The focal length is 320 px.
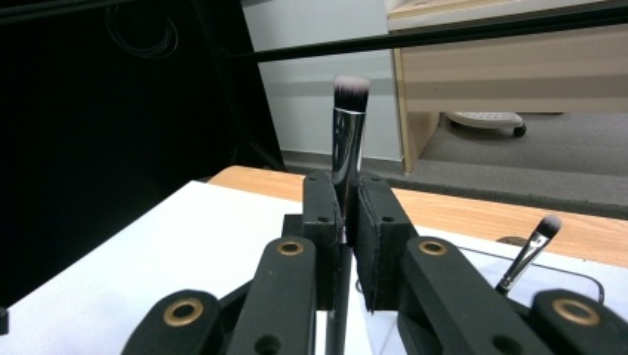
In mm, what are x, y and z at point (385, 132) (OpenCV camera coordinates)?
(345, -215, 1530)

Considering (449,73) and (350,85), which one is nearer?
(350,85)

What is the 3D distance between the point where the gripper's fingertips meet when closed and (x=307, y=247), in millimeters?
45

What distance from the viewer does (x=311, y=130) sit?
5.754 ft

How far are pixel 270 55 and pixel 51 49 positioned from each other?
0.746 meters

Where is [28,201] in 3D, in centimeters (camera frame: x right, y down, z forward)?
(-94.9, 8.1, 106.7)

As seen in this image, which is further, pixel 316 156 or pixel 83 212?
pixel 316 156

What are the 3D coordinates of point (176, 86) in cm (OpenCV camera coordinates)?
(-61.5, -41.2, 145.1)

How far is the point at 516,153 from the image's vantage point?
4.999 feet

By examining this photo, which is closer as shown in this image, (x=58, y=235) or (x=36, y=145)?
(x=36, y=145)

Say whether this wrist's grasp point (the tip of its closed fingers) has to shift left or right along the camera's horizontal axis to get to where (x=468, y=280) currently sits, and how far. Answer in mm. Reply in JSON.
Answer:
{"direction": "right", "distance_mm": 20}

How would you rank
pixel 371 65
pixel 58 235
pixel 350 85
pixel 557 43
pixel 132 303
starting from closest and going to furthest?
pixel 350 85, pixel 132 303, pixel 557 43, pixel 58 235, pixel 371 65

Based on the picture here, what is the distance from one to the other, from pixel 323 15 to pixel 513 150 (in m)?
1.096

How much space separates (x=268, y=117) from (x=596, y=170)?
142.3 cm

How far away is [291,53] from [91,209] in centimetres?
97.0

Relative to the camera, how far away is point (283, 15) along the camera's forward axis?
143.6 cm

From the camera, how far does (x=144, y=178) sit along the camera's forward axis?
1395mm

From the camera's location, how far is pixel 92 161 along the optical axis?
121.7 centimetres

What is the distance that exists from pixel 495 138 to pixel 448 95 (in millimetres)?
558

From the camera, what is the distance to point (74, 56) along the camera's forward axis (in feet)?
3.750

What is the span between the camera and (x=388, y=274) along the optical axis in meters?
0.080

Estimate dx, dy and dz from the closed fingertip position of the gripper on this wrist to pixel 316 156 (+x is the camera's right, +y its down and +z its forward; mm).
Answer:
(9, -129, 1717)

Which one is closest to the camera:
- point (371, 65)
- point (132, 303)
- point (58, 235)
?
point (132, 303)

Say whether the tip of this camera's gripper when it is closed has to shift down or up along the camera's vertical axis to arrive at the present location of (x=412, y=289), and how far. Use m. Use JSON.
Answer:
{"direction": "down", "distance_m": 0.018}

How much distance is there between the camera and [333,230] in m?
0.079

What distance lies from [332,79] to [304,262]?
1538mm

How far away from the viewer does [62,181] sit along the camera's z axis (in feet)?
3.750
